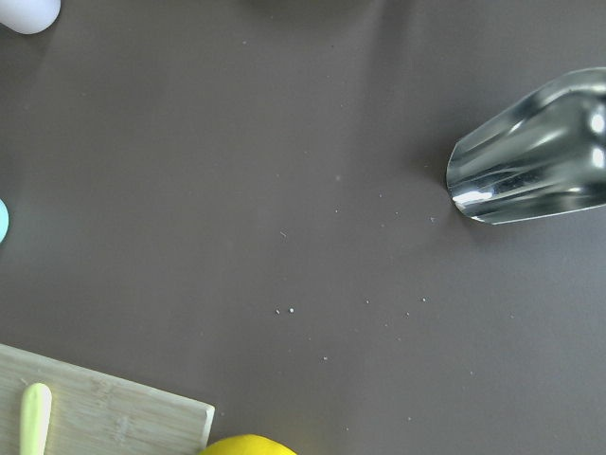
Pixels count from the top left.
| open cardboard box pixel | open cardboard box not visible |
